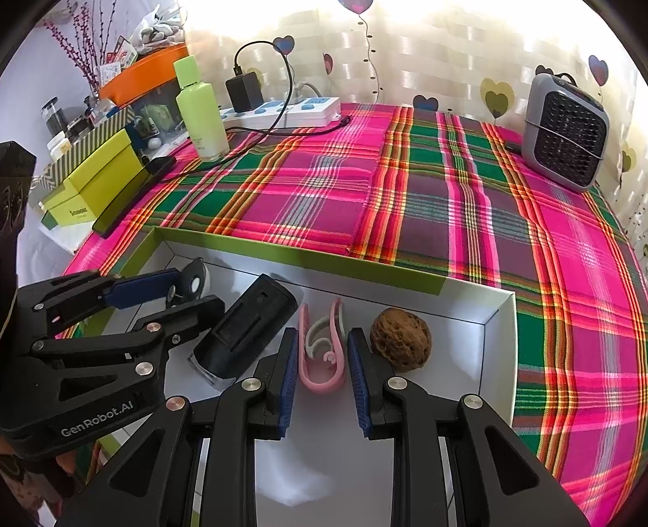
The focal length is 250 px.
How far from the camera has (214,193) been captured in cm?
23.9

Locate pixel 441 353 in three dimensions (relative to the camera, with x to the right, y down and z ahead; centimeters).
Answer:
(6.2, 4.6, 11.6)

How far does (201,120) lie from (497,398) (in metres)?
0.373

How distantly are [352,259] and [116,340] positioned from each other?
0.370 feet

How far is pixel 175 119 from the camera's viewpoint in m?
0.418

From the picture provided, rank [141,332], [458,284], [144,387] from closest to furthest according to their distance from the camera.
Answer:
[144,387]
[141,332]
[458,284]

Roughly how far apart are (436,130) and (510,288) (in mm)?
250

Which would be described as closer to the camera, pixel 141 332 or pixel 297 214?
pixel 141 332

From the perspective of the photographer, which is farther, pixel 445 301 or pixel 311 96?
pixel 311 96

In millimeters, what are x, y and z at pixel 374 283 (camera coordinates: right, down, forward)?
(26, 10, 126)

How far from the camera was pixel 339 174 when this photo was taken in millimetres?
224

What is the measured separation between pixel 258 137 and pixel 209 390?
12.68 inches

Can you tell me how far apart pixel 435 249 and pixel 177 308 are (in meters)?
0.161

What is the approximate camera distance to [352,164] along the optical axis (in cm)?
23.2

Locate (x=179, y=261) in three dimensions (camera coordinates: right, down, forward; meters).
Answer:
(-0.119, -0.002, 0.183)

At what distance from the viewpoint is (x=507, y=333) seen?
0.089 m

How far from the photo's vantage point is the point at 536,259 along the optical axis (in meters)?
0.141

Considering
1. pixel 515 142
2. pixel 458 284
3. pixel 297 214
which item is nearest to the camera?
pixel 458 284

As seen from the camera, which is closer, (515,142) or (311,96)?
(515,142)

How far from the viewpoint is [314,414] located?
107 mm

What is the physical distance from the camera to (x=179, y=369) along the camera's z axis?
5.02 inches

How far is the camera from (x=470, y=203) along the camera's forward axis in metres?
0.184

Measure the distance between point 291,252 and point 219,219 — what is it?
0.115m
